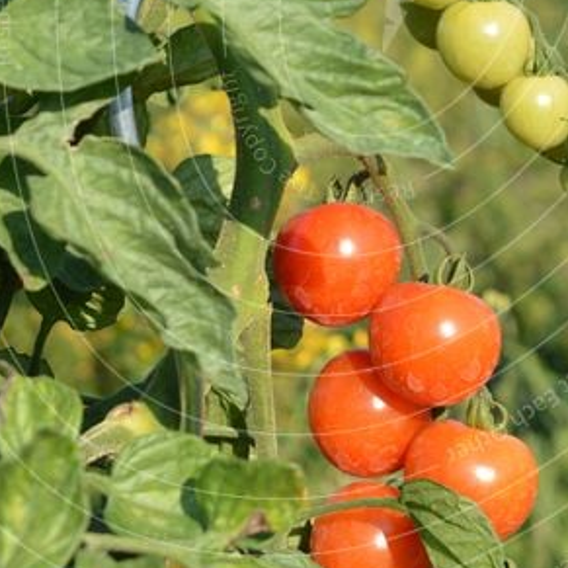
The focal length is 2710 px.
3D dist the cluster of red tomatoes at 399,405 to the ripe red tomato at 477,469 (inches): 1.3
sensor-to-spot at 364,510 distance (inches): 30.4
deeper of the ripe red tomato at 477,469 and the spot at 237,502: ripe red tomato at 477,469
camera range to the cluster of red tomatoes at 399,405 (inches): 30.7
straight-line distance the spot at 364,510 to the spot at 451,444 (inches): 1.3
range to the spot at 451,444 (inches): 30.1
